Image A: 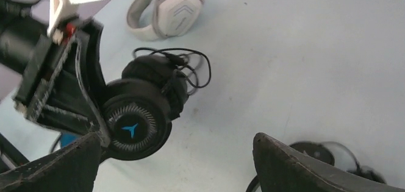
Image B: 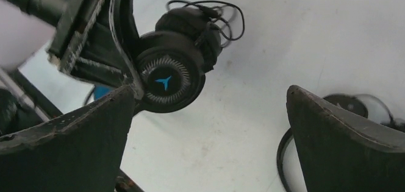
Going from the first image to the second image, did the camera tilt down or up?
Down.
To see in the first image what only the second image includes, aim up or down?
Down.
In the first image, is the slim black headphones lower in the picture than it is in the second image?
Yes.
